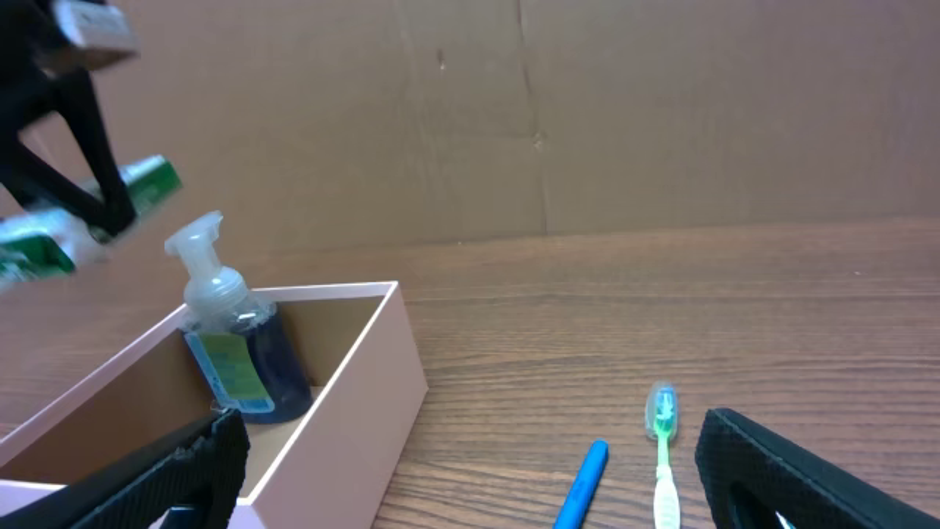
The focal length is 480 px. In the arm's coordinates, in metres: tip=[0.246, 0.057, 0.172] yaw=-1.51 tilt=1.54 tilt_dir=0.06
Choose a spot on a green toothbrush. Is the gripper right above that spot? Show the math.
Green toothbrush: at (661, 401)
Spot straight below the gripper: below the picture
Error right in the picture ≈ 0.101 m
Error up in the picture ≈ 0.171 m
Picture right, in the arm's axes = (cos(yaw), sin(yaw)) = (cos(-1.51), sin(-1.51)) = (0.061, -0.998)
Picture up, in the arm's axes = (-sin(yaw), cos(yaw)) = (0.998, 0.061)
Move = error right × picture right + error up × picture up = 0.101 × (0.061, -0.998) + 0.171 × (0.998, 0.061) = (0.177, -0.090) m
New position = tip + move = (0.246, 0.057) + (0.177, -0.090) = (0.423, -0.033) m
Distance to move = √(0.177² + (-0.090)²) = 0.199 m
Lined up (within 0.02 m)? 0.199 ≥ 0.02, so no
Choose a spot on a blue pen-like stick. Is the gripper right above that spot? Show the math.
Blue pen-like stick: at (579, 498)
Spot straight below the gripper: below the picture
Error right in the picture ≈ 0.034 m
Error up in the picture ≈ 0.113 m
Picture right, in the arm's axes = (cos(yaw), sin(yaw)) = (cos(-1.51), sin(-1.51)) = (0.061, -0.998)
Picture up, in the arm's axes = (-sin(yaw), cos(yaw)) = (0.998, 0.061)
Move = error right × picture right + error up × picture up = 0.034 × (0.061, -0.998) + 0.113 × (0.998, 0.061) = (0.115, -0.027) m
New position = tip + move = (0.246, 0.057) + (0.115, -0.027) = (0.361, 0.030) m
Distance to move = √(0.115² + (-0.027)²) = 0.118 m
Lined up (within 0.02 m)? 0.118 ≥ 0.02, so no
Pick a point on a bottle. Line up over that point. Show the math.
Bottle: at (232, 329)
Spot straight below the gripper: below the picture
Error right in the picture ≈ -0.194 m
Error up in the picture ≈ 0.224 m
Picture right, in the arm's axes = (cos(yaw), sin(yaw)) = (cos(-1.51), sin(-1.51)) = (0.061, -0.998)
Picture up, in the arm's axes = (-sin(yaw), cos(yaw)) = (0.998, 0.061)
Move = error right × picture right + error up × picture up = -0.194 × (0.061, -0.998) + 0.224 × (0.998, 0.061) = (0.212, 0.207) m
New position = tip + move = (0.246, 0.057) + (0.212, 0.207) = (0.458, 0.264) m
Distance to move = √(0.212² + 0.207²) = 0.296 m
Already lined up (within 0.02 m)? 0.296 ≥ 0.02, so no
